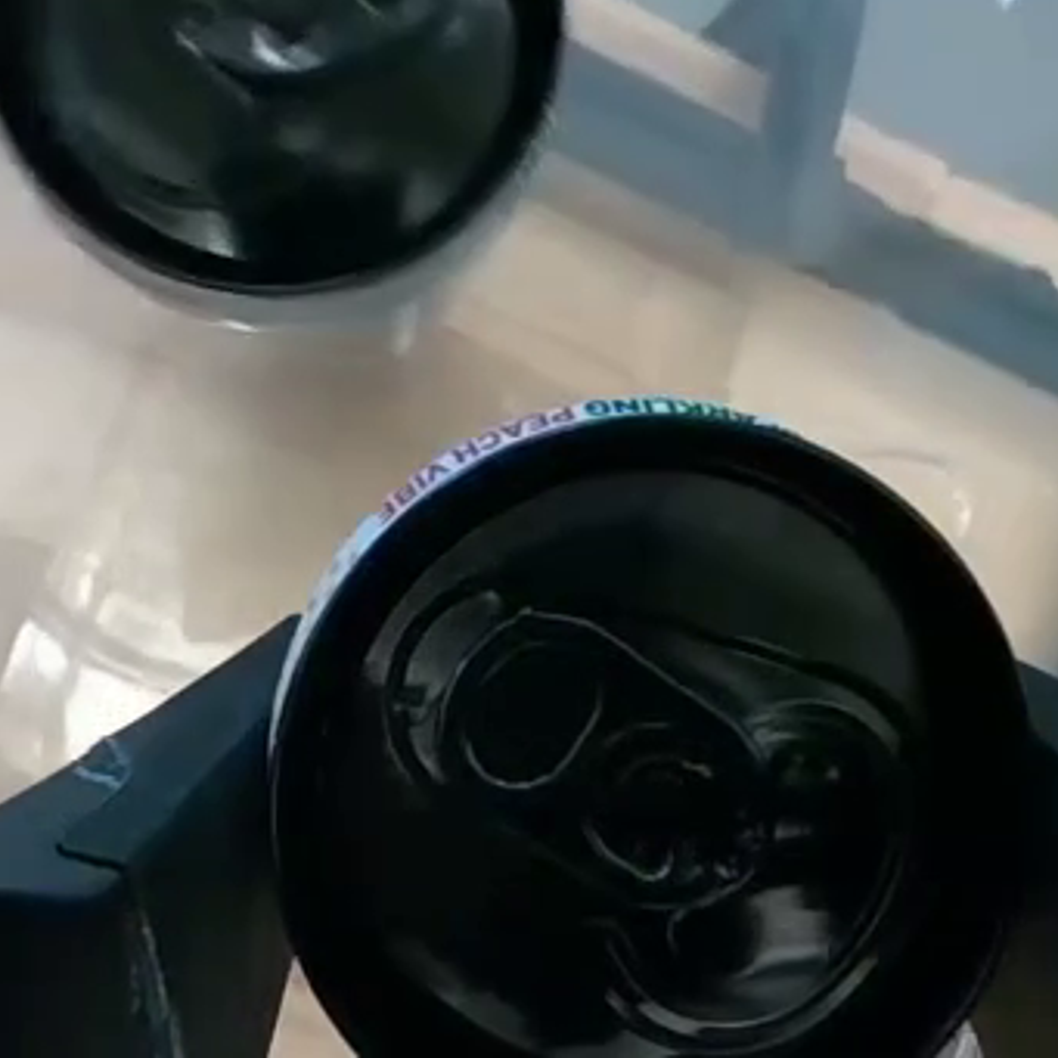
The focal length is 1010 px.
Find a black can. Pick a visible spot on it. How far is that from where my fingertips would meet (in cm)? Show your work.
Where the fingertips would meet: pixel (623, 670), depth ≈ 10.9 cm
Black can: pixel (650, 774), depth ≈ 7.9 cm
Forward = object depth − fingertip depth = 7.9 − 10.9 = -3.0 cm
Right of the fingertips ≈ -0.1 cm
Down from the fingertips ≈ 0.3 cm
Distance = √(forward² + right² + down²) = √((-3.0)² + (-0.1)² + 0.3²) = 3.0 cm
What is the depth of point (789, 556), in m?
0.080
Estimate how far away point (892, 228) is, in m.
0.276
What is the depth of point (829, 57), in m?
0.271
